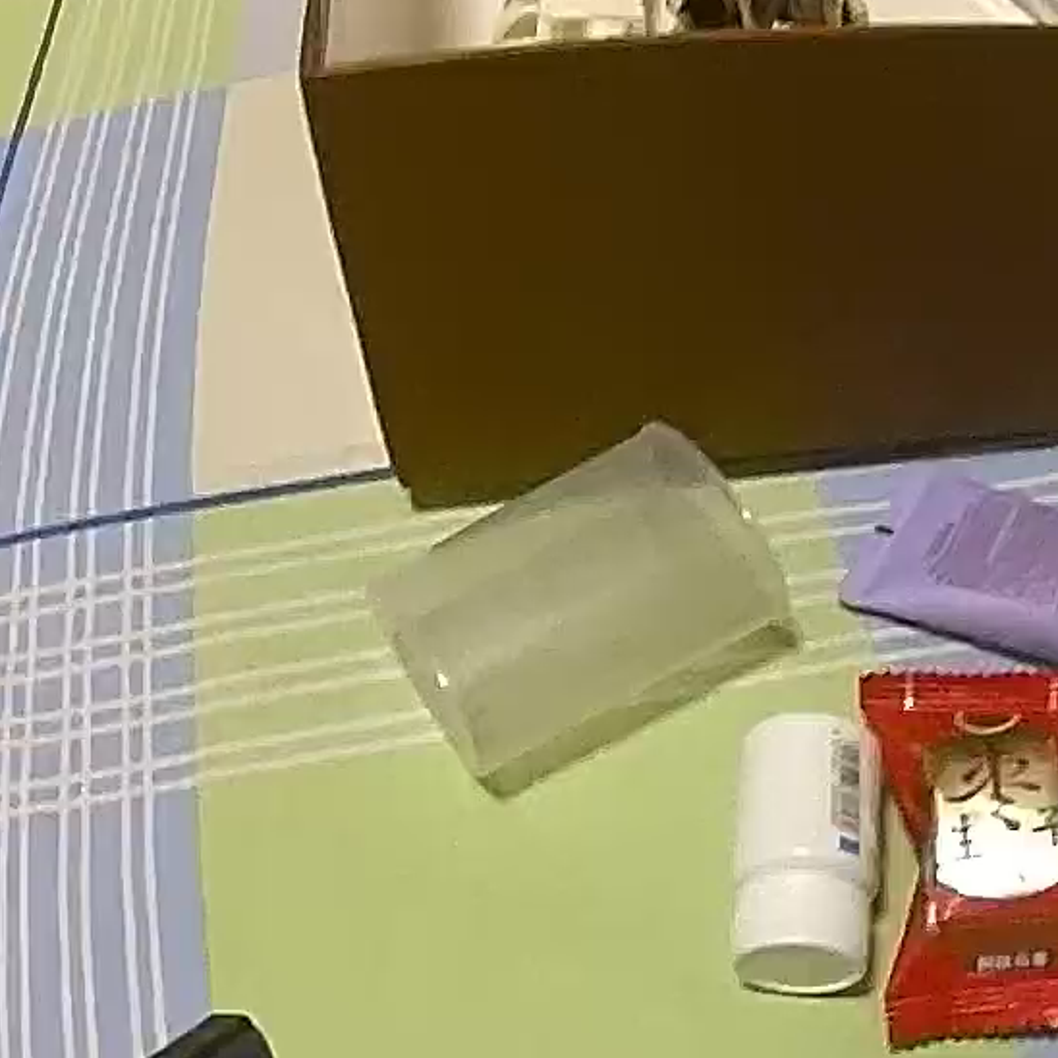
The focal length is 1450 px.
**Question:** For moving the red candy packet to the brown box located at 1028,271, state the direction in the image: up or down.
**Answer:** up

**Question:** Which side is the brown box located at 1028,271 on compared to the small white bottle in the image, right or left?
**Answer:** right

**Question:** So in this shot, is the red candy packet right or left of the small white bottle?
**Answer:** right

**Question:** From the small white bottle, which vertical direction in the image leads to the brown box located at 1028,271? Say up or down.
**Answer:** up

